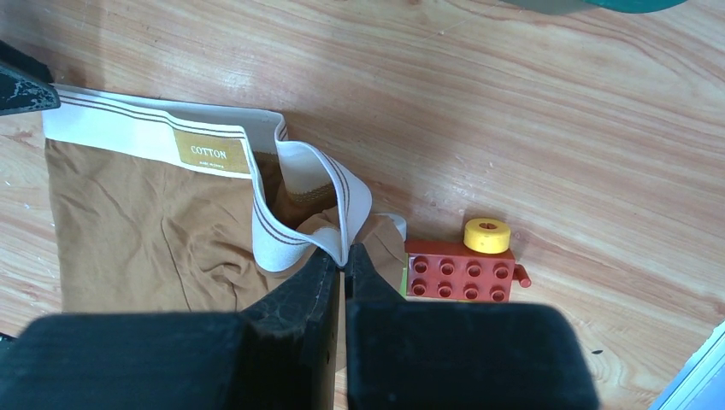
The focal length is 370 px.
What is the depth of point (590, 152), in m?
0.217
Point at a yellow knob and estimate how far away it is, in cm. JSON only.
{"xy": [486, 234], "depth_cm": 21.8}
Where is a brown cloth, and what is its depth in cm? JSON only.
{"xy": [152, 217], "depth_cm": 26.9}
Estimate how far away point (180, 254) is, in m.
0.274
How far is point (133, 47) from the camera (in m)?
0.235
